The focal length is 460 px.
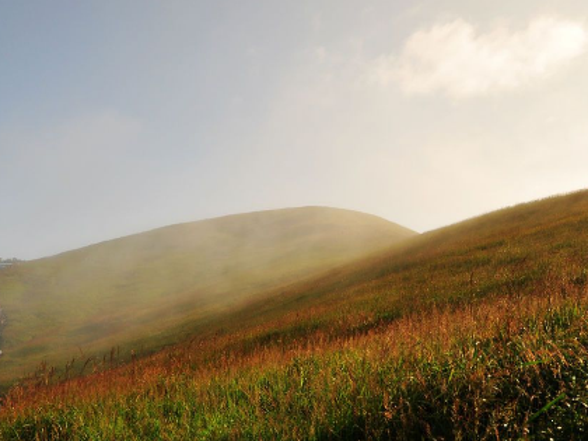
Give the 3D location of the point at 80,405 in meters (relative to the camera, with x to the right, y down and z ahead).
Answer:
(-3.95, 3.43, 8.06)

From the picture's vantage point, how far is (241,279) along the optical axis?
74745 mm

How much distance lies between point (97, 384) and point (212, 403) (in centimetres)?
394

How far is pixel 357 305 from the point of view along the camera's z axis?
21693 millimetres

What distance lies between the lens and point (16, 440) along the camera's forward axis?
721 centimetres

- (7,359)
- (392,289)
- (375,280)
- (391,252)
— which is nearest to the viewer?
(392,289)

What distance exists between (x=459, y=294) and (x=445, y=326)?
10120 millimetres

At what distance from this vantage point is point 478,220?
46132mm

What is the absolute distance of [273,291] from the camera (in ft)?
172

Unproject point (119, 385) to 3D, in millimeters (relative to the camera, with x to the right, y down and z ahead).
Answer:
(-3601, 3423, 9100)

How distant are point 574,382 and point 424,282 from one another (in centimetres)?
1960

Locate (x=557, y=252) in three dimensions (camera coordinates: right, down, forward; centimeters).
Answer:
(1062, 136, 1999)

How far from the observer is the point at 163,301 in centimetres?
7616

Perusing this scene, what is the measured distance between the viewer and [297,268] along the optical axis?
7410 cm

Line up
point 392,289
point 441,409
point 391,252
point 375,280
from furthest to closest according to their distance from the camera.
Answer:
point 391,252, point 375,280, point 392,289, point 441,409

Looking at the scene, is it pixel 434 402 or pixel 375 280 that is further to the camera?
pixel 375 280

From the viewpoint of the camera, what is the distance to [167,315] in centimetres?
6152

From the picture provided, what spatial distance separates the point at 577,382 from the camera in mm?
4532

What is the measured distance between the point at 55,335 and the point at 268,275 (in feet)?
114

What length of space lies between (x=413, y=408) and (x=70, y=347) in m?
63.0

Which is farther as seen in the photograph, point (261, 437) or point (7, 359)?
point (7, 359)

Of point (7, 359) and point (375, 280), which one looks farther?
point (7, 359)

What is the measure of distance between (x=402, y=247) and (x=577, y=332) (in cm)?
4641
